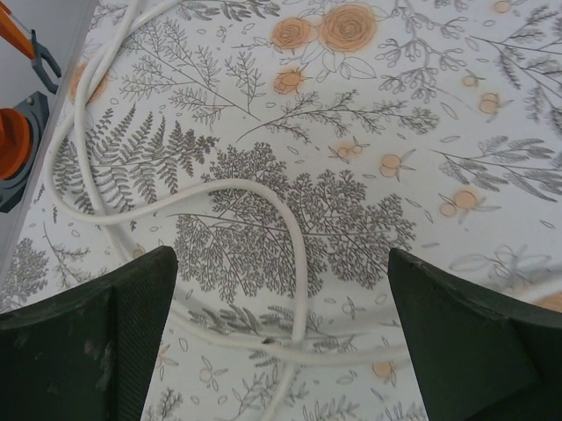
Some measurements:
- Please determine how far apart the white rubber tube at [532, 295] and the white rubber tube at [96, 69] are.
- Going straight from the white rubber tube at [532, 295] to the white rubber tube at [96, 69] covers 34.8 centimeters.
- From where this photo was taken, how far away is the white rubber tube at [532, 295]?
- The depth of the white rubber tube at [532, 295] is 18.0 centimeters.
